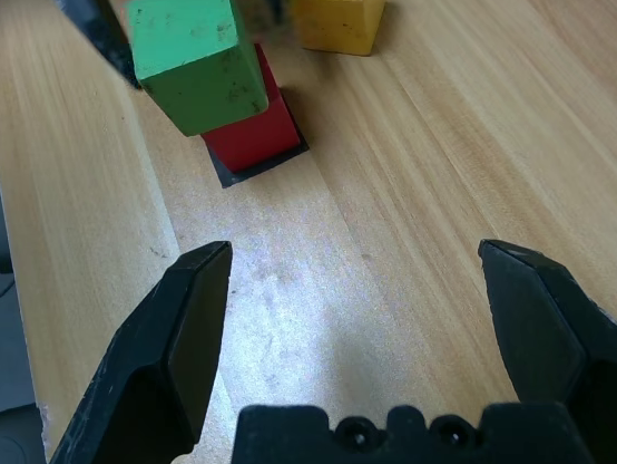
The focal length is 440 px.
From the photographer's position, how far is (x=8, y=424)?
35.6cm

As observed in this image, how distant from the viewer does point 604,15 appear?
220 millimetres

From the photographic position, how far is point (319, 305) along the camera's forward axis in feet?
0.652

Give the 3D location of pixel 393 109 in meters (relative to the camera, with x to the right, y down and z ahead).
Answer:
(0.044, -0.062, 0.225)

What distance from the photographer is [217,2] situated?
0.522 ft

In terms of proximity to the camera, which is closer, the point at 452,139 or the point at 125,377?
the point at 125,377

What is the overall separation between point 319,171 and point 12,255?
174 millimetres

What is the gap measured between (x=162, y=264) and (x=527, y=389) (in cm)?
17.5

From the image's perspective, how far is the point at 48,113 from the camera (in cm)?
26.8

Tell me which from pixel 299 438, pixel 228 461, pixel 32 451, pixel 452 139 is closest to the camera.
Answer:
pixel 299 438

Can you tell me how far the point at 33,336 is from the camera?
21.9 centimetres

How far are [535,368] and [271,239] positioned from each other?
140 mm

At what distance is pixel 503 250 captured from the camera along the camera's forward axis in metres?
0.112

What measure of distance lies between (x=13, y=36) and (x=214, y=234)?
21.7 centimetres

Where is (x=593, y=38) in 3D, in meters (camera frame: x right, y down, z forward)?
(0.142, -0.097, 0.217)

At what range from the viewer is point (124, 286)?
8.62 inches

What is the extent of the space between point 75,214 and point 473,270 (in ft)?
0.682

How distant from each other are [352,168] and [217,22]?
0.305 ft

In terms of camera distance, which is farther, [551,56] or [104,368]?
[551,56]

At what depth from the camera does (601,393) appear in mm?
77

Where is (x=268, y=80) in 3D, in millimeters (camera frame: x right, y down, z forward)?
(-17, -67, 194)

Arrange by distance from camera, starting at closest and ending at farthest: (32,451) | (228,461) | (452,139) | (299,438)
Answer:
(299,438), (228,461), (452,139), (32,451)

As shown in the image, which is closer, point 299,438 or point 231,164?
point 299,438
